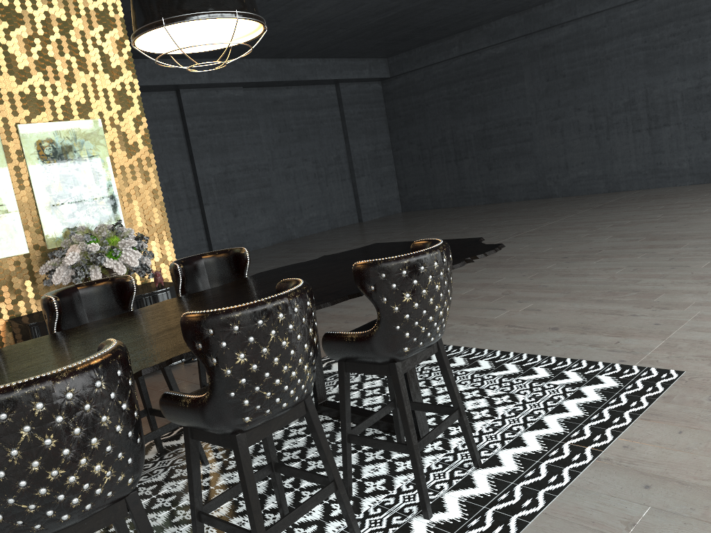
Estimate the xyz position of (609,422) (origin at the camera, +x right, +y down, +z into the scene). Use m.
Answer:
(1.27, 0.81, 3.07)

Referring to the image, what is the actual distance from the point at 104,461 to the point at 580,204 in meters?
12.2

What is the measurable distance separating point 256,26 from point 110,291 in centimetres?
164

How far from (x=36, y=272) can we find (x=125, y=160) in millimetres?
1307

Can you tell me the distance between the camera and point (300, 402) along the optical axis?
86.3 inches

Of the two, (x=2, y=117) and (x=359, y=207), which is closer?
(x=2, y=117)

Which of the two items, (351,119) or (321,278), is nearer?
(321,278)

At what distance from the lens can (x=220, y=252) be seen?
392 cm

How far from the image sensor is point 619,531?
2.24 metres

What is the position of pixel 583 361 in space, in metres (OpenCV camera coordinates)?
(1.46, 0.65, 3.93)

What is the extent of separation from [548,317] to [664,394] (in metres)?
1.79

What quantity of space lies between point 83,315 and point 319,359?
1367 mm

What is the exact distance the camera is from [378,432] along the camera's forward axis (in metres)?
3.42

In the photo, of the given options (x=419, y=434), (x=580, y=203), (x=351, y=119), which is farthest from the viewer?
(x=351, y=119)

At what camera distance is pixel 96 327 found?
2963 millimetres

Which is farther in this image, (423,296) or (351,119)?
(351,119)

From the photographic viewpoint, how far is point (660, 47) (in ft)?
40.3

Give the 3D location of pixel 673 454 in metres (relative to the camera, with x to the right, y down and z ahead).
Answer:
(1.39, 0.85, 2.69)

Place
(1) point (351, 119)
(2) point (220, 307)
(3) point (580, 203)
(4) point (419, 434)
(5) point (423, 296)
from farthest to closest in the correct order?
(1) point (351, 119) > (3) point (580, 203) > (4) point (419, 434) > (2) point (220, 307) > (5) point (423, 296)

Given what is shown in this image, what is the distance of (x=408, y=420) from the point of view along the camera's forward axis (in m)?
2.50

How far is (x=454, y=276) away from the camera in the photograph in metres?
7.39

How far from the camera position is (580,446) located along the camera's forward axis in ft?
9.47

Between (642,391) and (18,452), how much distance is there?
3.04m
